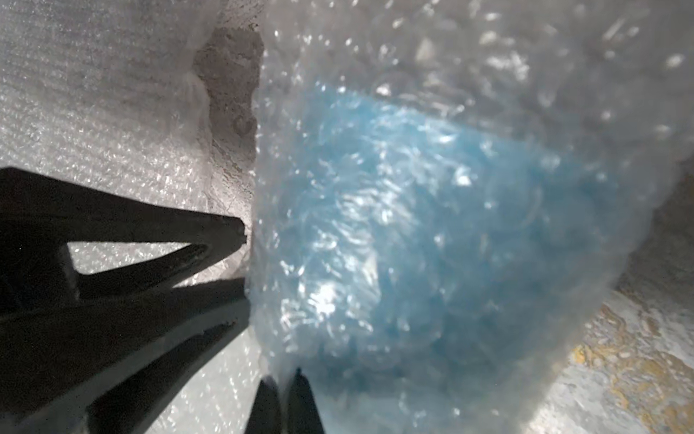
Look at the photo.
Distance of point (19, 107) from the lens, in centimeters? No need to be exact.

Approximately 30 centimeters

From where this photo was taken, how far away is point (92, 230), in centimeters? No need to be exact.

Approximately 9 centimeters

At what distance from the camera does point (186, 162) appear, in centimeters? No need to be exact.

Approximately 23 centimeters

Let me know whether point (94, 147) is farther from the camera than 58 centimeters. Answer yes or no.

No

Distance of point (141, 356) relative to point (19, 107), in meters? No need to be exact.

Approximately 0.36 meters

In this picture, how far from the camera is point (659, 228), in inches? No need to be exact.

Approximately 6 inches

